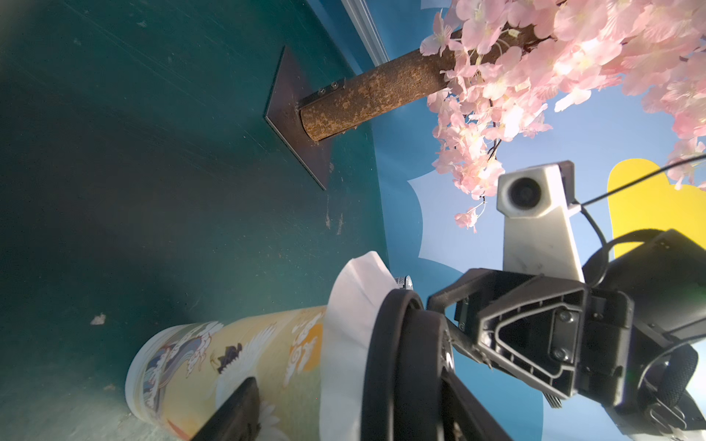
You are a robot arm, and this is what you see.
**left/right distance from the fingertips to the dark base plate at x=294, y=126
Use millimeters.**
I'd say 75 mm left.

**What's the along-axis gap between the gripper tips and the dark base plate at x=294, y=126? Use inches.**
11.6 in.

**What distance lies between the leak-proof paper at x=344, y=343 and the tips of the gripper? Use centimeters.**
About 2.0 cm.

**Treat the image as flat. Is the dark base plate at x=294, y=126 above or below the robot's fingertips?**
In the image, the dark base plate at x=294, y=126 is above the robot's fingertips.

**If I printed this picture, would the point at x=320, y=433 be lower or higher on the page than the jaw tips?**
The point at x=320, y=433 is lower in the picture.

